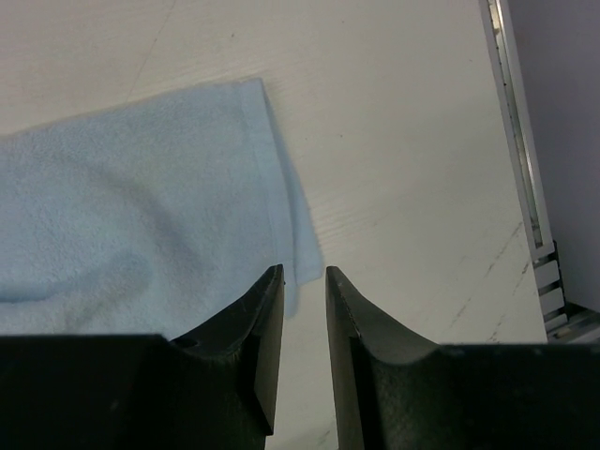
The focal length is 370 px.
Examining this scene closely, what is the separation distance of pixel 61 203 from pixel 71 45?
0.322 ft

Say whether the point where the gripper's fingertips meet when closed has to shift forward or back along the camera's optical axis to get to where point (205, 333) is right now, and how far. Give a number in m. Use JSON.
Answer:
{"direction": "back", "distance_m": 0.069}

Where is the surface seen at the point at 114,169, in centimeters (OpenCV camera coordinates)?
(-12.6, -4.0, 24.0)

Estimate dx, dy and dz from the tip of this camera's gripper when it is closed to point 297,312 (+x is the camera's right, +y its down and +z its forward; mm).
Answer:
(-6, 45, 136)

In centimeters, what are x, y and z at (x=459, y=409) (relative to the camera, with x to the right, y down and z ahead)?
(1.4, 1.6, 3.3)

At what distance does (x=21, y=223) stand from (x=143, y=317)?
9.9 cm

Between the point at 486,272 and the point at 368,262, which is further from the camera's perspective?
the point at 486,272

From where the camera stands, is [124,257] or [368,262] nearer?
[124,257]

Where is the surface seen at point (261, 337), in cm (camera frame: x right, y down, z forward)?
(-1.1, 2.5, 8.7)

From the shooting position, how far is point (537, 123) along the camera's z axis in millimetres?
327

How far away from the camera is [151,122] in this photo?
0.786ft

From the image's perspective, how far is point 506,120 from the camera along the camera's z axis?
0.993 feet

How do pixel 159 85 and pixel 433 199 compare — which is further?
pixel 433 199

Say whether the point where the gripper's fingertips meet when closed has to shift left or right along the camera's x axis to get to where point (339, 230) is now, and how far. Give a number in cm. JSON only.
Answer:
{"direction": "right", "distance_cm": 2.6}

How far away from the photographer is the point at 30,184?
0.23 m

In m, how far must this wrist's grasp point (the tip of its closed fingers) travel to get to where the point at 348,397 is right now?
0.07

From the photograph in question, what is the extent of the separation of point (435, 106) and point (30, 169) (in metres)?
0.28

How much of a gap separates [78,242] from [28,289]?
0.149 feet

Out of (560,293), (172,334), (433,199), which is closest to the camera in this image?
(172,334)

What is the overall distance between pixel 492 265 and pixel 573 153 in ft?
0.39

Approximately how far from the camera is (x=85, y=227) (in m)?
0.24

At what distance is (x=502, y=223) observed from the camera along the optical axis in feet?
1.01

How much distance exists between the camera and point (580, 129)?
0.976ft

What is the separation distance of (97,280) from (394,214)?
21.9 cm

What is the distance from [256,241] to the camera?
26.8cm

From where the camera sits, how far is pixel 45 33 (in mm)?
219

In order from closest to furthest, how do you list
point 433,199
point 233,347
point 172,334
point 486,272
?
point 233,347 < point 172,334 < point 433,199 < point 486,272
